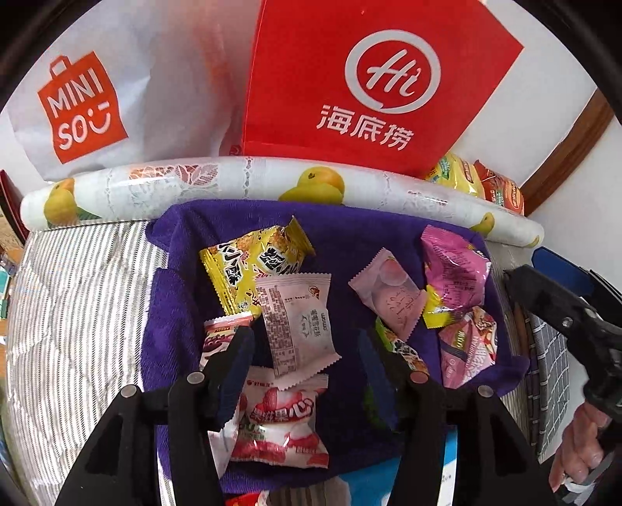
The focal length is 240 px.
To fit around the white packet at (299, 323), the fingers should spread 4.3 centimetres.
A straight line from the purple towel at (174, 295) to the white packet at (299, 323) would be 8.4 centimetres long.
